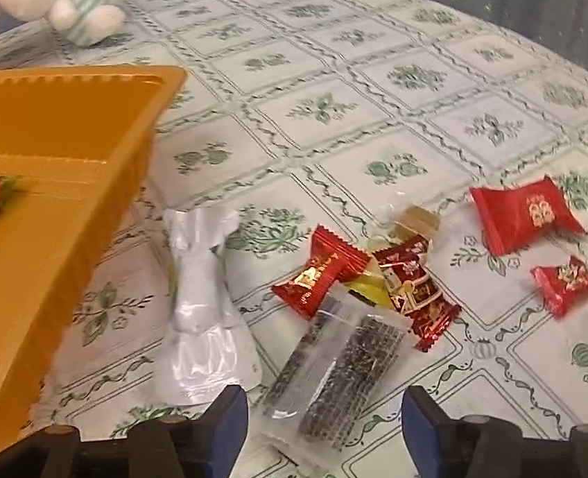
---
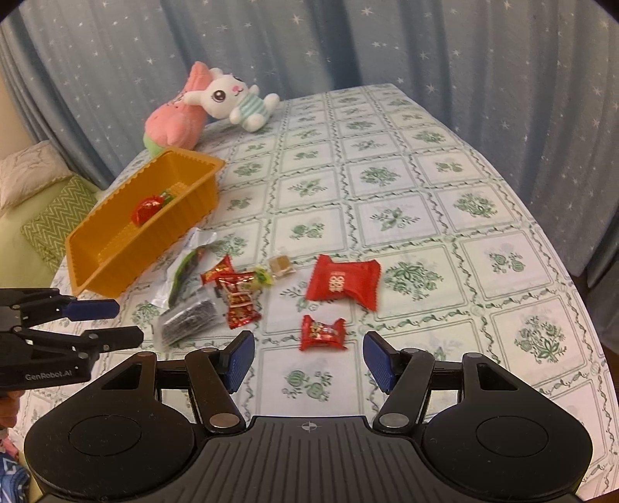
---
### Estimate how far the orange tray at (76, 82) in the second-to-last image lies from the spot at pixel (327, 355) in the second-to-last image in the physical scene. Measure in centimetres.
25.1cm

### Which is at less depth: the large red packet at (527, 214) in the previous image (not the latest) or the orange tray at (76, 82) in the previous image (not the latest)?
The large red packet

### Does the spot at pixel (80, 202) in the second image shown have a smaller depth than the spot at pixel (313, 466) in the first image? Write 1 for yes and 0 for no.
0

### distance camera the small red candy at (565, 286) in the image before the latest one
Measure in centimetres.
24.7cm

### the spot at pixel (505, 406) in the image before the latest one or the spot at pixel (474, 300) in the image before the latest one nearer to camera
The spot at pixel (505, 406) in the image before the latest one

